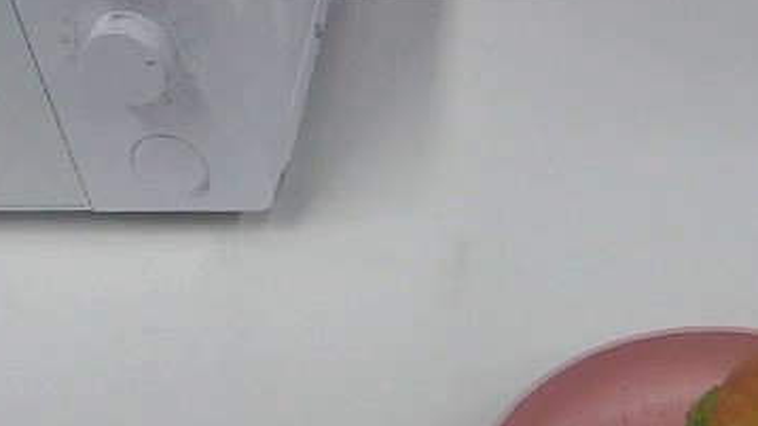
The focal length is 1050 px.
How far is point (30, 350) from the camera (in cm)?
50.9
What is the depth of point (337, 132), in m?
0.59
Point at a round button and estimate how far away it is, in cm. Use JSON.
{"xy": [166, 162], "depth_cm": 50.4}
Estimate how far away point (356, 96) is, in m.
0.62
